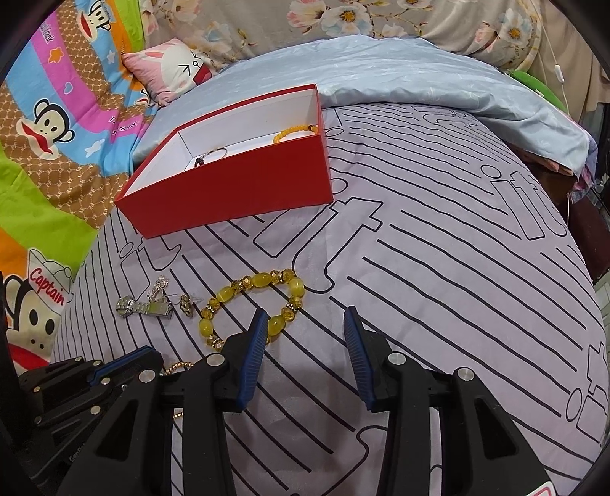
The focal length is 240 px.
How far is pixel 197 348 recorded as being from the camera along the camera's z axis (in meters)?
0.15

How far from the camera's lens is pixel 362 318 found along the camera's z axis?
142 millimetres

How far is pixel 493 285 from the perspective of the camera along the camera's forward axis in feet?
0.41

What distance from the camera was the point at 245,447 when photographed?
0.11 metres

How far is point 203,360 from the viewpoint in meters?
0.07

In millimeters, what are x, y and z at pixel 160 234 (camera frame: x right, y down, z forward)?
(-168, -26, 235)

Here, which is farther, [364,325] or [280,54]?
[280,54]

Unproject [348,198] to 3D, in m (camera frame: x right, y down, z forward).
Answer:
(0.037, -0.052, 0.202)

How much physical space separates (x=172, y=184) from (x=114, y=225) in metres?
0.22

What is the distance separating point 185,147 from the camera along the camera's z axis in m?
0.32

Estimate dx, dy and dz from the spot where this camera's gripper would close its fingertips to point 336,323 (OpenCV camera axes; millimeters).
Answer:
(18, 5, 14)

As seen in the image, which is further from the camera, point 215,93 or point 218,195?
point 215,93

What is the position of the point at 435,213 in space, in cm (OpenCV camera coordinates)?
(10.6, -3.5, 17.1)

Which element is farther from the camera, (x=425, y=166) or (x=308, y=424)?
(x=425, y=166)

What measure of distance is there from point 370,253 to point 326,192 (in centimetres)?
6.5

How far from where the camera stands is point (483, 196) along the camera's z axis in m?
0.17

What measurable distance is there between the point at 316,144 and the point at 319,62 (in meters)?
0.59

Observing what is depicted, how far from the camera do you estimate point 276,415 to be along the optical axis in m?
0.12

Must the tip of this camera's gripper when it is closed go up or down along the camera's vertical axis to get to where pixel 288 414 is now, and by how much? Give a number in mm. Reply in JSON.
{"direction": "down", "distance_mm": 56}

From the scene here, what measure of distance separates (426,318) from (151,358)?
0.601ft

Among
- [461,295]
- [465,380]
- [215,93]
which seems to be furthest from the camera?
[215,93]

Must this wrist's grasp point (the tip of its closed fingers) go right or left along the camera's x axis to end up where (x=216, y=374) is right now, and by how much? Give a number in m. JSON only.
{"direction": "left", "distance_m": 0.032}

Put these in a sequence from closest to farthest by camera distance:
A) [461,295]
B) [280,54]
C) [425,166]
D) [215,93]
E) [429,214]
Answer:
[461,295] → [429,214] → [425,166] → [215,93] → [280,54]

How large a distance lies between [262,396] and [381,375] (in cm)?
8.8

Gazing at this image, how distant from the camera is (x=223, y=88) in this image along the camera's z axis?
513 mm

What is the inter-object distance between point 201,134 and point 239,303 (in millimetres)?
292

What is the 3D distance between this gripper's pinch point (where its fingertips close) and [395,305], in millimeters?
57
